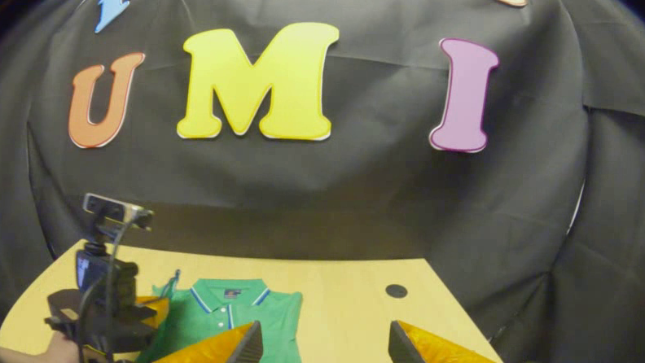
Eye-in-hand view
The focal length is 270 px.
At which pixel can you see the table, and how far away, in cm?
(344, 320), 43.9 cm
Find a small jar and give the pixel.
not in the image
